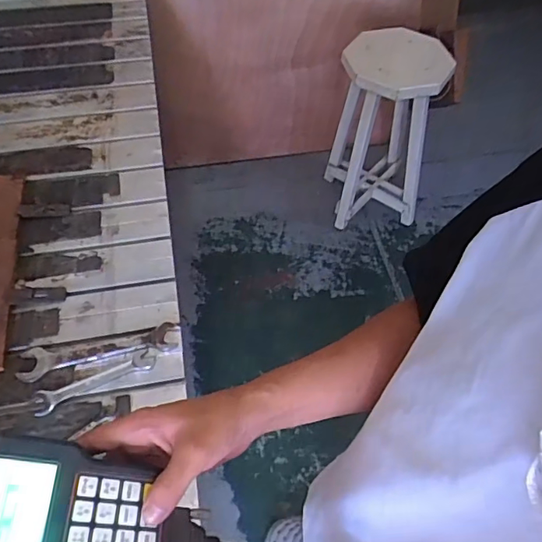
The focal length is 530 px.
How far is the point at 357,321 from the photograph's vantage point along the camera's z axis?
181.4cm

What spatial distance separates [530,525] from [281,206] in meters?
1.867

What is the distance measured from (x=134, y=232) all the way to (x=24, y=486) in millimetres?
719

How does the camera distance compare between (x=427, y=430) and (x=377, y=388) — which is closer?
(x=427, y=430)

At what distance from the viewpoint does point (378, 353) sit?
48.5 cm

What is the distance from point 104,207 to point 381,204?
1.258m

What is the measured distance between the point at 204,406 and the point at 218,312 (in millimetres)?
1380

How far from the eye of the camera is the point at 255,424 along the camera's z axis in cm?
43.3

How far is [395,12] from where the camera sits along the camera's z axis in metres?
2.065

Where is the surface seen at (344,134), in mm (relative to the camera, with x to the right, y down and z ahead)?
(277, -515, 1988)

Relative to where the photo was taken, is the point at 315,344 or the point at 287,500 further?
the point at 315,344

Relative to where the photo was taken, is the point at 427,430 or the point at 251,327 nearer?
the point at 427,430

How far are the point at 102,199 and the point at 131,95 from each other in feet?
1.152

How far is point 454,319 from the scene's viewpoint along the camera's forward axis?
35.6 centimetres

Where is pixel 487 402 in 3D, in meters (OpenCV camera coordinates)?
(0.123, 0.075, 0.301)

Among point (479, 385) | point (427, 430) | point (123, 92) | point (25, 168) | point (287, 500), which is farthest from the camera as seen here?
point (287, 500)

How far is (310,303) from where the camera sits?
1818 millimetres

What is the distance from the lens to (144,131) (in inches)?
47.86

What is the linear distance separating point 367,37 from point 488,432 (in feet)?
5.353

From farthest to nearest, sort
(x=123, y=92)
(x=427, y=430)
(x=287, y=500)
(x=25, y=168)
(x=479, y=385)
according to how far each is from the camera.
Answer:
(x=287, y=500) → (x=123, y=92) → (x=25, y=168) → (x=427, y=430) → (x=479, y=385)

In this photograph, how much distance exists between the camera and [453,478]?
1.027 feet

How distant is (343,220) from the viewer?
1.991 meters

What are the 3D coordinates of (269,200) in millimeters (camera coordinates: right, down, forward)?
(-5, -280, 2097)
